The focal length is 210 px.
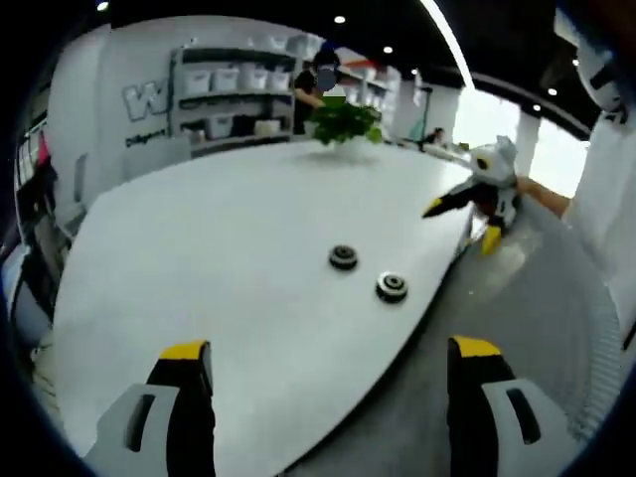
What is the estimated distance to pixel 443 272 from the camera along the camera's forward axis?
355mm

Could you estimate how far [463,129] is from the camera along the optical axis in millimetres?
3490

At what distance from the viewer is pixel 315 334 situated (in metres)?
0.25

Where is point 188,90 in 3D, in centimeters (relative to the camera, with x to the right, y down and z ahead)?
(-133.0, -149.6, 131.6)

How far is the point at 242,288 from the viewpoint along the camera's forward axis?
31.5cm

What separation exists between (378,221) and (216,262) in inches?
15.47

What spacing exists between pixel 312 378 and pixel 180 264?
337 mm

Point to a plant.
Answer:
(345, 123)

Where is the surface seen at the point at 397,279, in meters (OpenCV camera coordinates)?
(0.113, 0.055, 0.316)

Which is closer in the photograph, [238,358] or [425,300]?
[238,358]

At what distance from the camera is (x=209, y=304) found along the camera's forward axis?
0.918 ft

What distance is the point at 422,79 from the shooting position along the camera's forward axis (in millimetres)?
3566

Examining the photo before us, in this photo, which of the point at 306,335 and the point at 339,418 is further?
the point at 306,335

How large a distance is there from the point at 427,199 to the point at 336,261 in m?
0.53

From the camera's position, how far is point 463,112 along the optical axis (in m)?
3.31

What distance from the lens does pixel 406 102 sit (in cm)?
393.9

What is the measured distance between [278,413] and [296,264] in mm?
252

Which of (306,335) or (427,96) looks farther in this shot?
(427,96)
